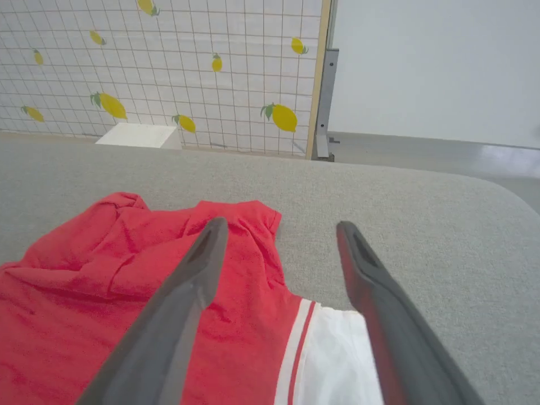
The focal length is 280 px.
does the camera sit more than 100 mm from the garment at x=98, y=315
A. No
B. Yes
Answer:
B. Yes
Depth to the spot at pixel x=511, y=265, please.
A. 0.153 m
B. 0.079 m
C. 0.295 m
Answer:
C. 0.295 m
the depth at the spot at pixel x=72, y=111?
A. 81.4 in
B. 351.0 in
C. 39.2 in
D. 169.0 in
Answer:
C. 39.2 in
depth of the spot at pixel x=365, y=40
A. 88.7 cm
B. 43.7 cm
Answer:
A. 88.7 cm
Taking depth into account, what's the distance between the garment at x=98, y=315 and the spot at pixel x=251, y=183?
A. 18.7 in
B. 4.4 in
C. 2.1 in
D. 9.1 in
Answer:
D. 9.1 in
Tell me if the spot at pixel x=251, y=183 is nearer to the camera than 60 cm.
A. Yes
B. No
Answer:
A. Yes
